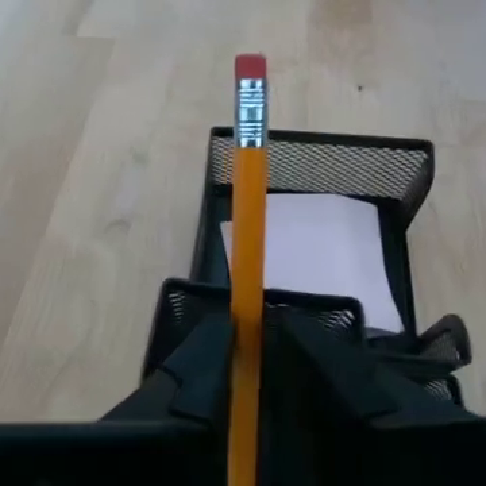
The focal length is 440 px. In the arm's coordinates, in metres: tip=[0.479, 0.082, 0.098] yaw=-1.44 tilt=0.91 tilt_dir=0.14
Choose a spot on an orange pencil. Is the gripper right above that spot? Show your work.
Orange pencil: at (249, 215)
Spot straight below the gripper: (249, 323)
Gap right in the picture ≈ 0.000 m
Gap up in the picture ≈ 0.015 m
Picture right, in the arm's axes = (cos(yaw), sin(yaw)) = (cos(-1.44), sin(-1.44)) = (0.130, -0.991)
Picture up, in the arm's axes = (-sin(yaw), cos(yaw)) = (0.991, 0.130)
Move = gap right * picture right + gap up * picture up = 0.000 * (0.130, -0.991) + 0.015 * (0.991, 0.130) = (0.015, 0.002) m
New position = tip + move = (0.479, 0.082) + (0.015, 0.002) = (0.494, 0.084) m
Distance to move = sqrt(0.015^2 + 0.002^2) = 0.015 m
Lined up (within 0.02 m)? 0.015 < 0.02, so yes
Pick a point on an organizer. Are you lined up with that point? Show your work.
Organizer: at (321, 154)
Spot straight below the gripper: (249, 323)
Gap right in the picture ≈ 0.042 m
Gap up in the picture ≈ 0.102 m
Picture right, in the arm's axes = (cos(yaw), sin(yaw)) = (cos(-1.44), sin(-1.44)) = (0.130, -0.991)
Picture up, in the arm's axes = (-sin(yaw), cos(yaw)) = (0.991, 0.130)
Move = gap right * picture right + gap up * picture up = 0.042 * (0.130, -0.991) + 0.102 * (0.991, 0.130) = (0.107, -0.028) m
New position = tip + move = (0.479, 0.082) + (0.107, -0.028) = (0.586, 0.054) m
Distance to move = sqrt(0.107^2 + (-0.028)^2) = 0.111 m
Lined up (within 0.02 m)? 0.111 >= 0.02, so no
